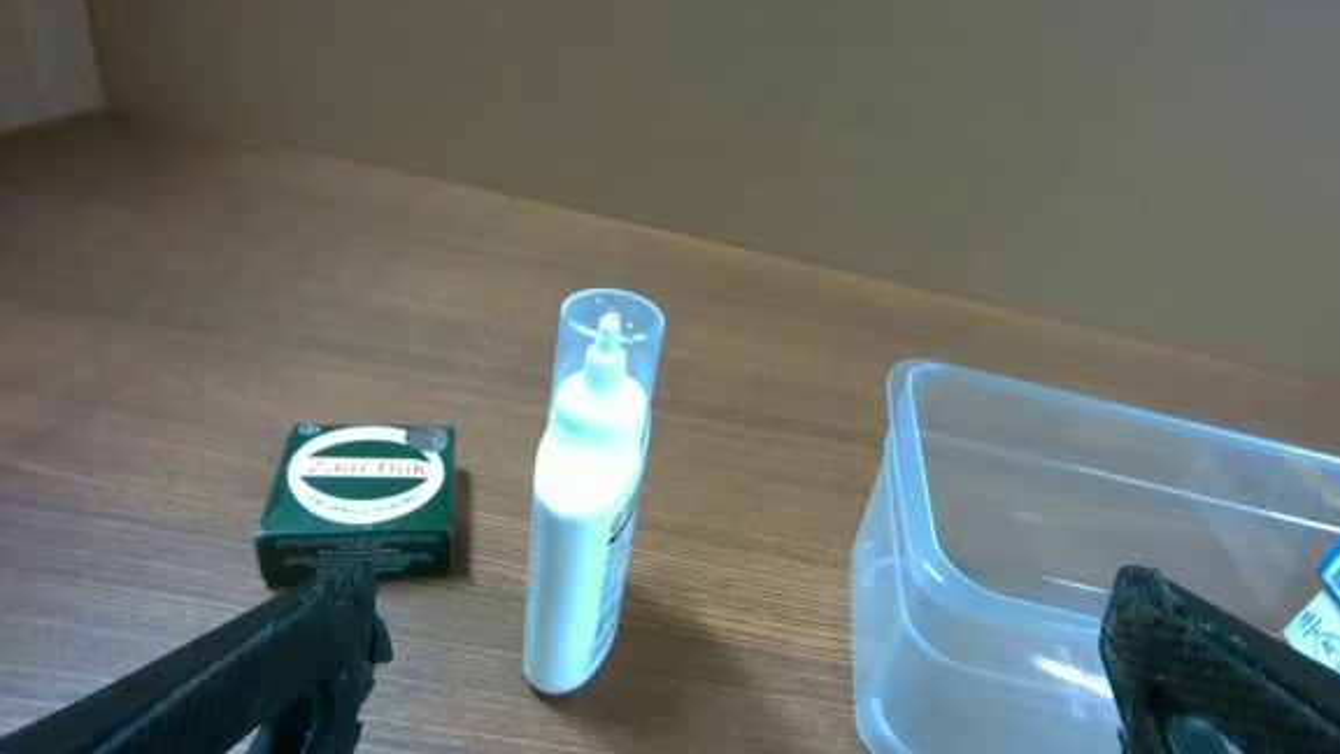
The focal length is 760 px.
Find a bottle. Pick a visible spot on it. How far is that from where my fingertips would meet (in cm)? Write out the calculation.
Where the fingertips would meet: pixel (737, 605), depth ≈ 9.5 cm
Bottle: pixel (592, 450), depth ≈ 21.1 cm
Ahead = object depth - fingertip depth = 21.1 - 9.5 = 11.6 cm
Right of the fingertips ≈ -4.2 cm
Down from the fingertips ≈ -0.2 cm
Straight-line distance = √(ahead² + right² + down²) = √(11.6² + (-4.2)² + (-0.2)²) = 12.3 cm
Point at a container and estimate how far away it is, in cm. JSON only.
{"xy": [1048, 487], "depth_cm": 32.9}
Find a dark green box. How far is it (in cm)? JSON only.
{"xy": [359, 508], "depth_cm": 27.6}
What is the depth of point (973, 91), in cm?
53.9
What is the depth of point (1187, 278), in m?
0.600
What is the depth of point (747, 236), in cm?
60.9
